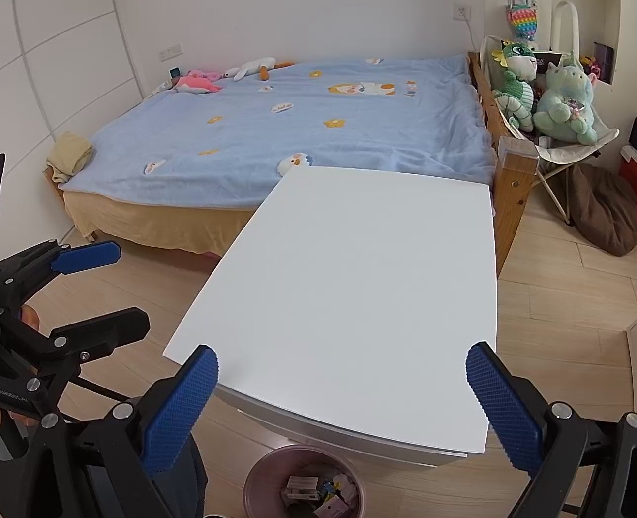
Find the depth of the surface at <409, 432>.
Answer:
21.5 cm
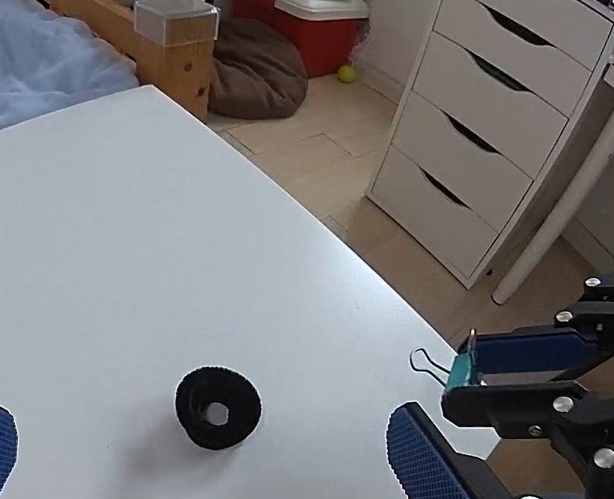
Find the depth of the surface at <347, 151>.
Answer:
129.9 cm
